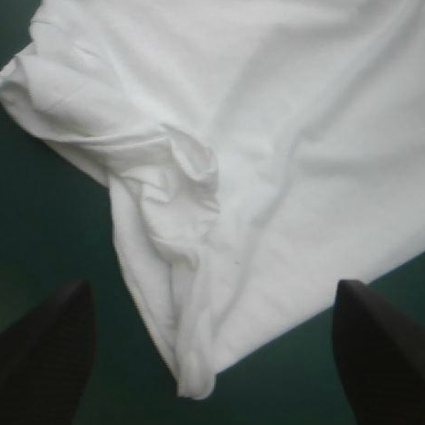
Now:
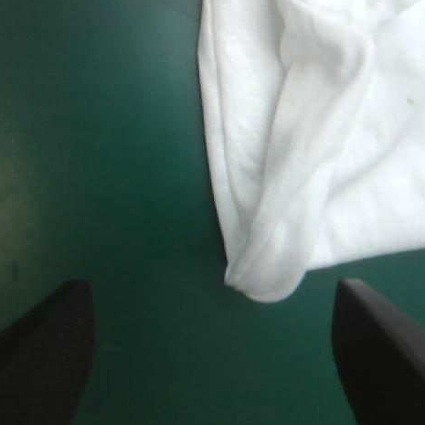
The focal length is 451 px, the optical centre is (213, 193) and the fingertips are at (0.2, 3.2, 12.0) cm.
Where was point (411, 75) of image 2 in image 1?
[231, 250]
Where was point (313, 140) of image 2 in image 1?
[189, 304]
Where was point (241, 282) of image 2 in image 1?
[186, 393]
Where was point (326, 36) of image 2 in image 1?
[178, 252]
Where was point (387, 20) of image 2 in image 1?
[209, 229]
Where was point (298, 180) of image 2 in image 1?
[190, 327]
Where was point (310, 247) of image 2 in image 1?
[211, 360]
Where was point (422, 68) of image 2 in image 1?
[236, 244]
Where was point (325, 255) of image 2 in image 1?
[229, 358]
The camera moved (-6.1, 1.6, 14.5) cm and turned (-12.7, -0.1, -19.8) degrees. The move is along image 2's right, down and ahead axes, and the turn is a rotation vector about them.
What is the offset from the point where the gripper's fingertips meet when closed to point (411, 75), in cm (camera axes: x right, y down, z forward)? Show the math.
In image 1: (231, 250)
Lens distortion: small
Without the rotation = (231, 250) rotated by (12.7, 0.1, 19.8) degrees = (229, 154)
Shift in x = 229 − 411 = -182 px
Pixels from centre = 229 − 213 = 16 px
Depth = (focal length × move right − pixels from centre × move ahead) ÷ shift = (451 × (-6.1) − 16 × 14.5) ÷ (-182) = (-2751.1 − 232) ÷ (-182) = -2983.1 ÷ (-182) = 16.4 cm
Right of the camera = (x − centre x) × depth ÷ focal length = (411 − 213) × 16.4 ÷ 451 = 7.2 cm
Down from the camera = (y − centre y) × depth ÷ focal length = (75 − 193) × 16.4 ÷ 451 = -4.3 cm
Offset = (right, down, depth) − fingertips = (7.2, -4.3, 16.4) − (0.2, 3.2, 12.0) = (7.0, -7.5, 4.4) cm
Between the fingers? no
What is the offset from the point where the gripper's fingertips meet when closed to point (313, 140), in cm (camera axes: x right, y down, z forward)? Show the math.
In image 1: (189, 304)
Lens distortion: small
Without the rotation = (189, 304) rotated by (12.7, 0.1, 19.8) degrees = (172, 190)
Shift in x = 172 − 313 = -141 px
Pixels from centre = 172 − 213 = -41 px
Depth = (focal length × move right − pixels from centre × move ahead) ÷ shift = (451 × (-6.1) − (-41) × 14.5) ÷ (-141) = (-2751.1 − (-594.5)) ÷ (-141) = -2156.6 ÷ (-141) = 15.3 cm
Right of the camera = (x − centre x) × depth ÷ focal length = (313 − 213) × 15.3 ÷ 451 = 3.4 cm
Down from the camera = (y − centre y) × depth ÷ focal length = (140 − 193) × 15.3 ÷ 451 = -1.8 cm
Offset = (right, down, depth) − fingertips = (3.4, -1.8, 15.3) − (0.2, 3.2, 12.0) = (3.2, -5.0, 3.3) cm
Between the fingers? no
